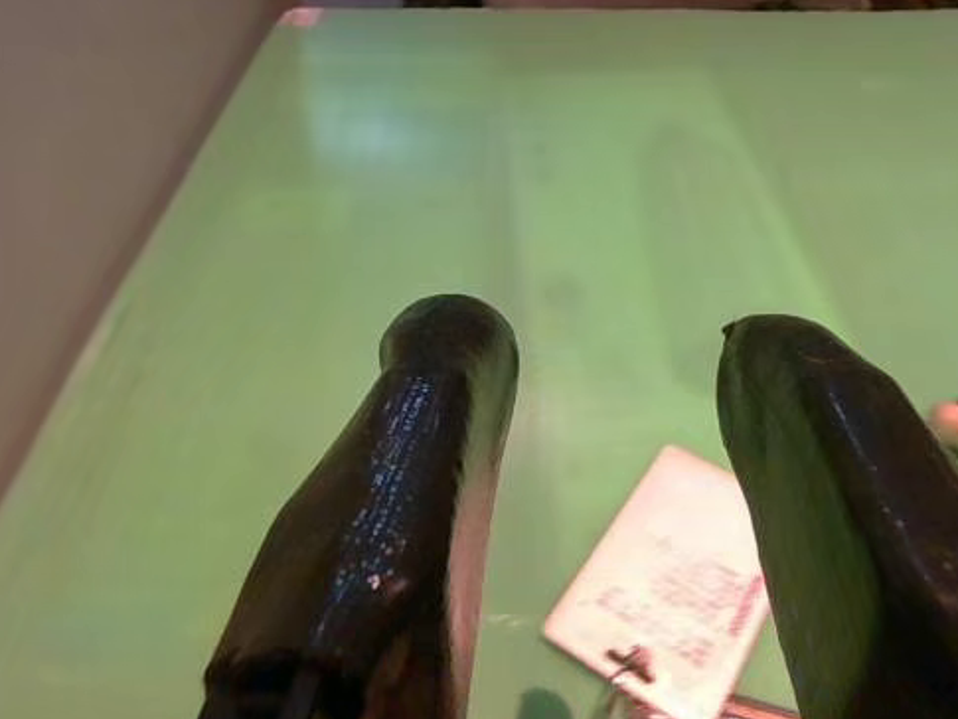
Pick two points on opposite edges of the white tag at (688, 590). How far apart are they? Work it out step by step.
Real span ≈ 5.4 cm
Opposite edges: (605, 533), (757, 637)
Apparent span = √((757 - 605)² + (637 - 533)²) = 184 px
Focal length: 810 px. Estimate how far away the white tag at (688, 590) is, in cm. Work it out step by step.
Depth = focal length × real span / apparent span = 810 × 5.4 / 184 = 23.8 cm
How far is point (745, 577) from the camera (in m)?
0.253
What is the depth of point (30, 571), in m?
0.254
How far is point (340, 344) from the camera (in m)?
0.332
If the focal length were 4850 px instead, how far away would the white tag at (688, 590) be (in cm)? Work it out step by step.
Depth = focal length × real span / apparent span = 4850 × 5.4 / 184 = 142.3 cm
